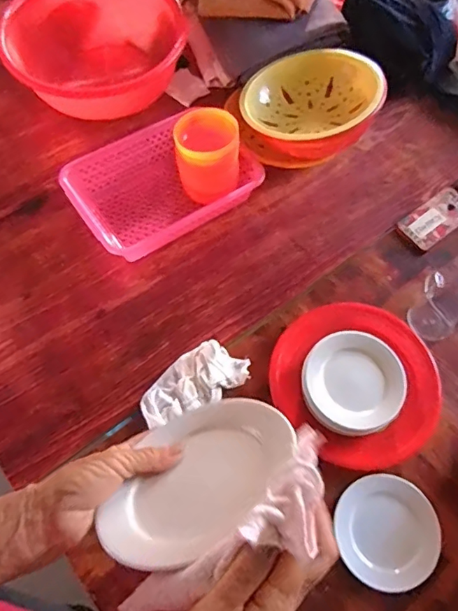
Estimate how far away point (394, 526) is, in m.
0.67
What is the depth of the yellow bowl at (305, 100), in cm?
98.3
